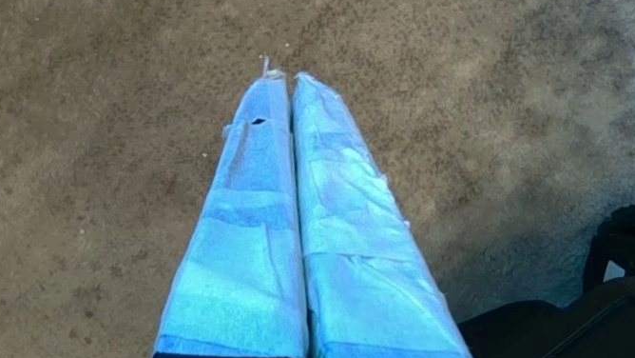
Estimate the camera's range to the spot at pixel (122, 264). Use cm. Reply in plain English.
Its depth is about 53.4 centimeters.

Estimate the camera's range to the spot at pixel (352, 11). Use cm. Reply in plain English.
Its depth is about 50.0 centimeters.

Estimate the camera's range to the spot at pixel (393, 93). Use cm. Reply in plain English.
Its depth is about 52.4 centimeters.

